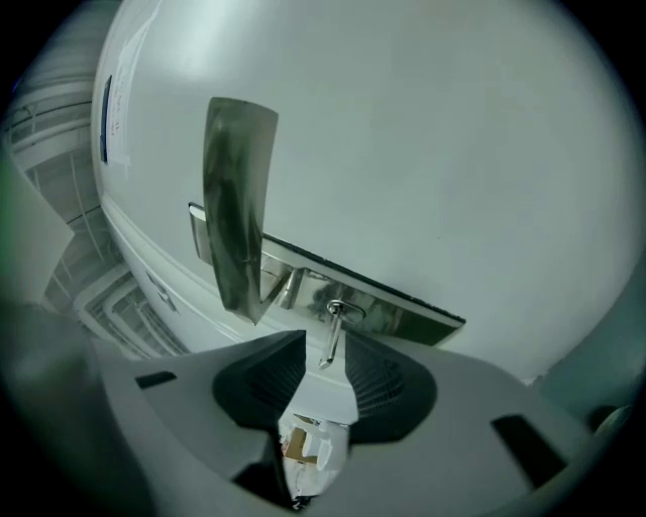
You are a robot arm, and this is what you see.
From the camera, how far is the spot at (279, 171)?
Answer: Roughly 9.4 centimetres.
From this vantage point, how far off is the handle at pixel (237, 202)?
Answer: Roughly 6.7 centimetres.
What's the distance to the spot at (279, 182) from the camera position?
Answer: Roughly 9.9 centimetres.
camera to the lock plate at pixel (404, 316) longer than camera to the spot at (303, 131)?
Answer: Yes.
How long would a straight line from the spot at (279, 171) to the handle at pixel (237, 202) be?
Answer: Roughly 4.4 centimetres.
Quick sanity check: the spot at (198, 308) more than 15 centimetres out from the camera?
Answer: Yes.
